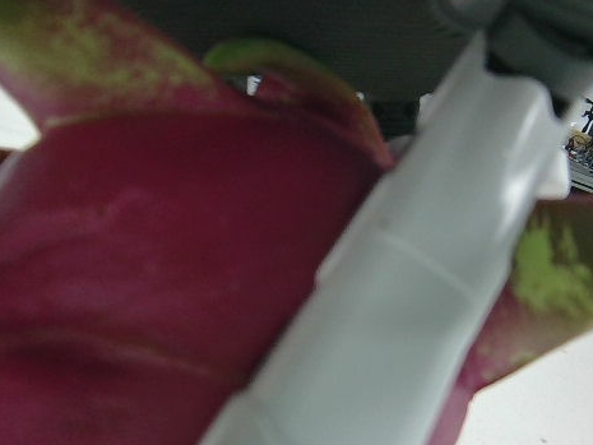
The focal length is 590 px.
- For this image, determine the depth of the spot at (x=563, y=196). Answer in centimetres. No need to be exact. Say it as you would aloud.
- seven centimetres
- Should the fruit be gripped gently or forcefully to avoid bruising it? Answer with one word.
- Gently
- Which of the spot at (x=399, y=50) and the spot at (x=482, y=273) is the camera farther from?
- the spot at (x=399, y=50)
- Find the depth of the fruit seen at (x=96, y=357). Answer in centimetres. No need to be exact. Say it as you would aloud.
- seven centimetres
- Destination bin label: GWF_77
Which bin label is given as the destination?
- The destination bin label is GWF_77.
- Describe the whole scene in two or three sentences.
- A dragon fruit fills much of the view, its deep pink skin and green-tipped scales seen close up. A pale grey gripper finger crosses diagonally in front of it. Behind are a dark area at the top and a white surface at the lower right.
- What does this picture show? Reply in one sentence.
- It shows a very close view of a magenta dragon fruit with green-tinged scales, with a pale gripper finger in front of it.
